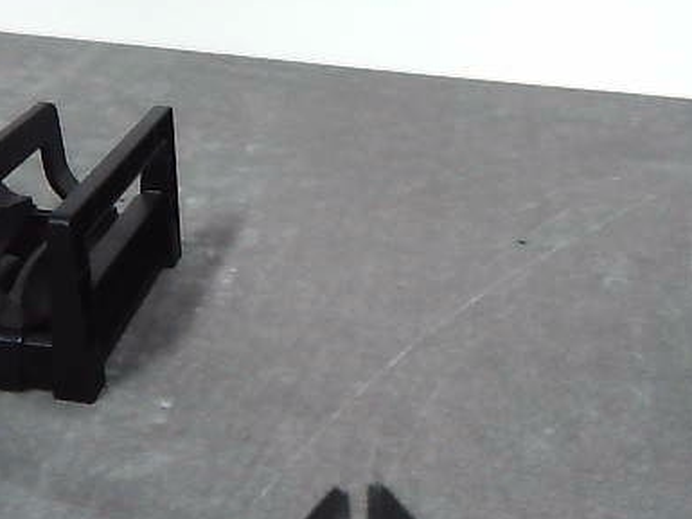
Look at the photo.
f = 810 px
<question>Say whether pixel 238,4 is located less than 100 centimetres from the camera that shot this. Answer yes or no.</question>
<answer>Yes.</answer>
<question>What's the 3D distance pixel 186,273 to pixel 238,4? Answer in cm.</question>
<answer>The distance is about 37.0 centimetres.</answer>
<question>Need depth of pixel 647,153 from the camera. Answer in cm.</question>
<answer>Looks like 58.5 centimetres.</answer>
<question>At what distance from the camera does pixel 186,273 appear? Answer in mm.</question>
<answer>Maybe 400 millimetres.</answer>
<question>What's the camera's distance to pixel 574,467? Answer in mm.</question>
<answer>Somewhere near 298 millimetres.</answer>
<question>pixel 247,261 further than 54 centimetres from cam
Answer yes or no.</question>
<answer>No.</answer>
